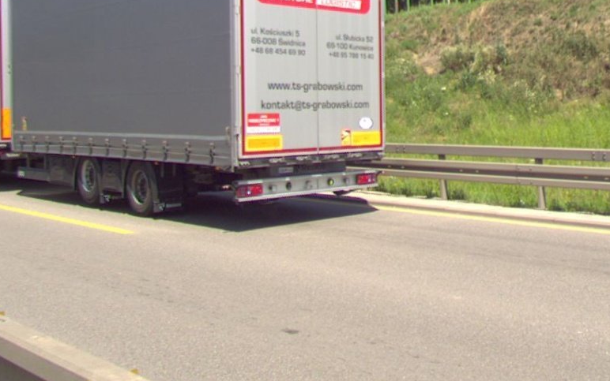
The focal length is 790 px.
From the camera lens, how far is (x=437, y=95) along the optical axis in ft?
35.6

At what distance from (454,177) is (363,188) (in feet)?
8.10

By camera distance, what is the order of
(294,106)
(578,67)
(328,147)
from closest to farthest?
1. (294,106)
2. (328,147)
3. (578,67)

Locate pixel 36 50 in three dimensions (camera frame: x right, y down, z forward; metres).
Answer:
(-4.74, -2.51, 15.29)

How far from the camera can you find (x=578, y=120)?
70.9 feet

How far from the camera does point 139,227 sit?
11.6m

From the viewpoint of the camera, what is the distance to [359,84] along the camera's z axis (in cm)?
981

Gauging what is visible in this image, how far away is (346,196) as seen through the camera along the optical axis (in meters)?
10.1

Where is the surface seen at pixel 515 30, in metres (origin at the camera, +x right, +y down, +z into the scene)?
(7.56, -5.61, 27.51)

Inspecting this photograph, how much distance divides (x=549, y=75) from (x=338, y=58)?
16.9 metres

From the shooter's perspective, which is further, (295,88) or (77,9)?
(77,9)

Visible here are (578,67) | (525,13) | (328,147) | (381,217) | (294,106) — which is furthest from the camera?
(525,13)

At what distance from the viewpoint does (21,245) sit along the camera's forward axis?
10478mm

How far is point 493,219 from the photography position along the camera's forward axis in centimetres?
1081

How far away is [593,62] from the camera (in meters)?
24.0

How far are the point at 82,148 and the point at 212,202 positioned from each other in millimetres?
3714

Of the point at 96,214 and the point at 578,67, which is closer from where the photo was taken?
the point at 96,214

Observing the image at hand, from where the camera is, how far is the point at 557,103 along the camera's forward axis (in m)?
22.9

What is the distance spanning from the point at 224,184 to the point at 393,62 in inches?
119

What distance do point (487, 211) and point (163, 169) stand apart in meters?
4.75

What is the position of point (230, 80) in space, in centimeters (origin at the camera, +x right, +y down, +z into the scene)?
(-92, -136, 1024)

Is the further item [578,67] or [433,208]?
[578,67]

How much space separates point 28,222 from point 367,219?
16.6 ft
